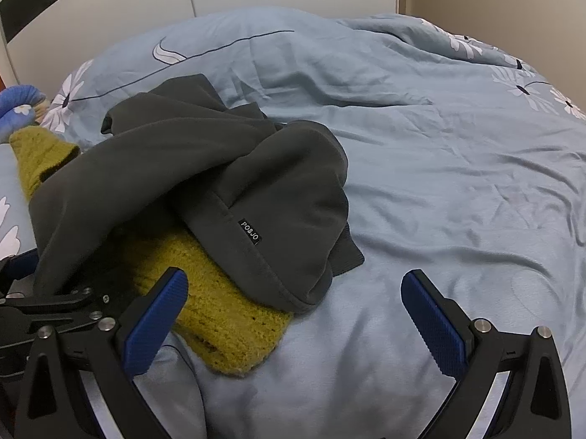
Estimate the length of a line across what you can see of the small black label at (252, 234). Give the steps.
Actual span ≈ 2.2 cm
Endpoints: (242, 220), (258, 242)
Span in the image = √((258 − 242)² + (242 − 220)²) = 27 px
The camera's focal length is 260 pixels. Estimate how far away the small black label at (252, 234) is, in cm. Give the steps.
Depth = focal length × actual span / span in the image = 260 × 2.2 / 27 = 21.2 cm
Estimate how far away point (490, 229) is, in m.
0.190
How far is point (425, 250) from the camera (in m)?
0.212
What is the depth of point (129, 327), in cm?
6.4
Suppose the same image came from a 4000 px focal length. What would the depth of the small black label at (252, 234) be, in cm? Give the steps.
Depth = focal length × actual span / span in the image = 4000 × 2.2 / 27 = 325.9 cm
